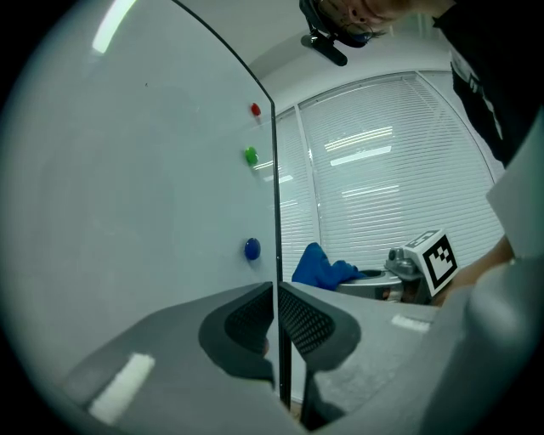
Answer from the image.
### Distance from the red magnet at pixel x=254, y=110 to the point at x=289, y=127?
About 0.843 m, straight-line.

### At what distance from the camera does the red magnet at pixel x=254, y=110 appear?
0.226 m.

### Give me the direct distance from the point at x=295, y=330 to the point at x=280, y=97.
They're about 1.576 m apart.

